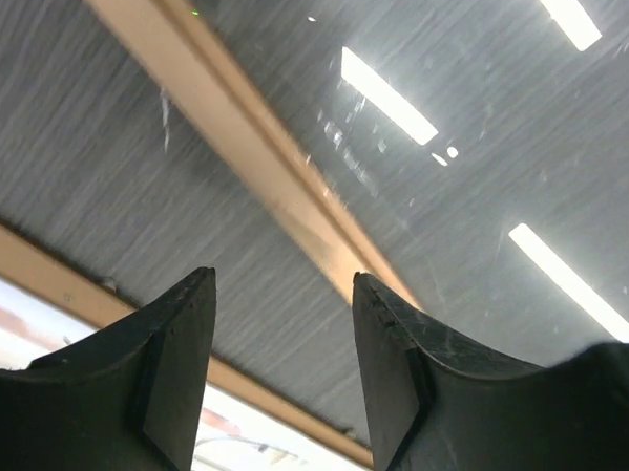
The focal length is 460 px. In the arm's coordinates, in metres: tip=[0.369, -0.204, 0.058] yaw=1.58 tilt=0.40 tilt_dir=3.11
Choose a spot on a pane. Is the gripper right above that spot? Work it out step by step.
Pane: pixel (547, 125)
Where the gripper would land: (281, 227)
Gap right in the picture ≈ 0.098 m
Gap up in the picture ≈ 0.040 m
Picture right, in the arm's axes = (cos(yaw), sin(yaw)) = (cos(1.58), sin(1.58)) = (-0.009, 1.000)
Picture up, in the arm's axes = (-sin(yaw), cos(yaw)) = (-1.000, -0.009)
Move = gap right * picture right + gap up * picture up = 0.098 * (-0.009, 1.000) + 0.040 * (-1.000, -0.009) = (-0.041, 0.098) m
New position = tip + move = (0.369, -0.204) + (-0.041, 0.098) = (0.328, -0.106) m
Distance to move = sqrt((-0.041)^2 + 0.098^2) = 0.106 m
Lined up (within 0.02 m)? 0.106 >= 0.02, so no
